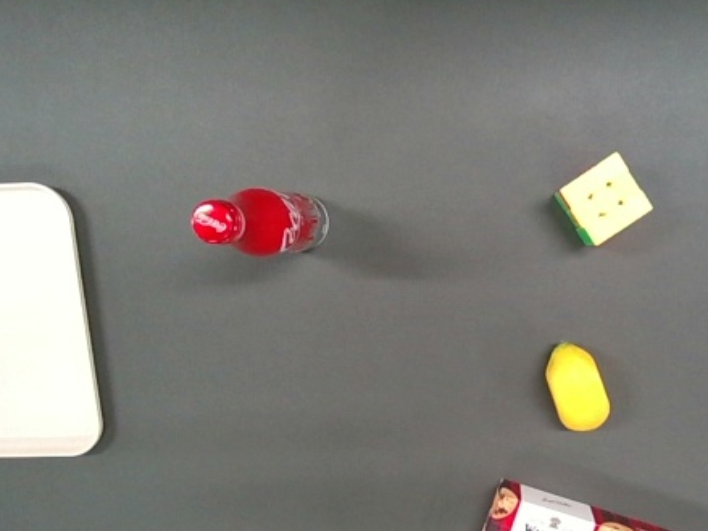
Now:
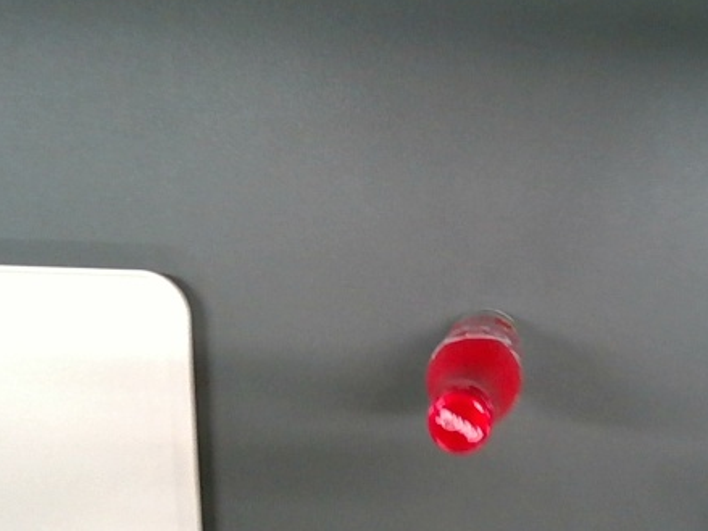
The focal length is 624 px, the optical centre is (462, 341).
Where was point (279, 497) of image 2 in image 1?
[157, 359]
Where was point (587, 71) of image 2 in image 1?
[354, 4]
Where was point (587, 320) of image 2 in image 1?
[376, 197]
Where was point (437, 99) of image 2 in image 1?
[244, 33]
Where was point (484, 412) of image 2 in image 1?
[233, 220]
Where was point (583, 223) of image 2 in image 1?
[364, 122]
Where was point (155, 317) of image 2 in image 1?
[46, 220]
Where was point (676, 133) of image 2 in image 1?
[425, 47]
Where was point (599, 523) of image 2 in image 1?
[404, 359]
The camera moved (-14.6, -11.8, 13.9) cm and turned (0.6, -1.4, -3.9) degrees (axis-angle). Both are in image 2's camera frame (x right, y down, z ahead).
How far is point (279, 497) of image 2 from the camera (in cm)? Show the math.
In image 1: (157, 359)
Lens distortion: small
With the camera's turn undone = (157, 359) rotated by (-0.6, 1.4, 3.9) degrees = (175, 345)
Shift in y = 345 - 497 = -152 px
Pixels from centre = 345 - 341 = 4 px
Depth = (focal length * move down - pixels from centre * move ahead) / shift = (624 * (-11.8) - 4 * 13.9) / (-152) = (-7363.2 - 55.6) / (-152) = -7418.8 / (-152) = 48.8 cm
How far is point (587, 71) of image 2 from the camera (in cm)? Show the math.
In image 1: (354, 4)
Lens distortion: small
With the camera's turn undone = (354, 4) rotated by (-0.6, 1.4, 3.9) degrees = (393, 8)
Shift in x = 393 - 587 = -194 px
Pixels from centre = 393 - 462 = -69 px
Depth = (focal length * move right - pixels from centre * move ahead) / shift = (624 * (-14.6) - (-69) * 13.9) / (-194) = (-9110.4 - (-959.1)) / (-194) = -8151.3 / (-194) = 42.0 cm
